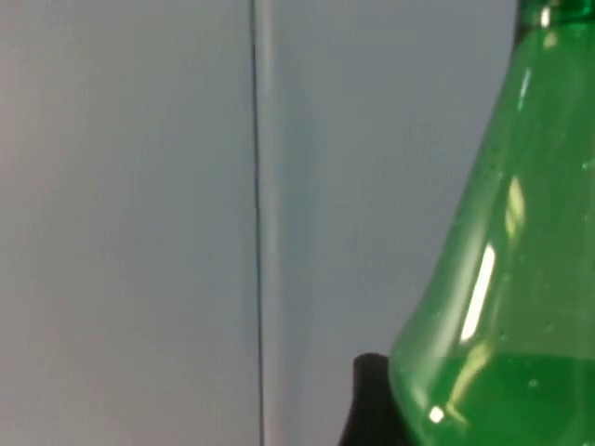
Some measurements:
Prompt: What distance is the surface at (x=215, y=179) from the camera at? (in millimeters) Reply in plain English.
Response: The surface at (x=215, y=179) lies at roughly 456 millimeters from the camera.

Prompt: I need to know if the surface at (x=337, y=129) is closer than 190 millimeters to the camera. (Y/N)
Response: N

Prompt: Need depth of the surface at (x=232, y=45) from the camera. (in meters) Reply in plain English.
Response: The surface at (x=232, y=45) has a depth from the camera of 0.44 meters.

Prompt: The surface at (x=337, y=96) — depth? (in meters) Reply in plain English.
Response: From where the picture was taken, the surface at (x=337, y=96) is about 0.42 meters away.

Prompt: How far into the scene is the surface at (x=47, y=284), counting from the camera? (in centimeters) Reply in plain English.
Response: The surface at (x=47, y=284) has a depth from the camera of 52 centimeters.

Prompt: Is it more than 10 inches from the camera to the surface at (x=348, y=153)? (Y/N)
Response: Y

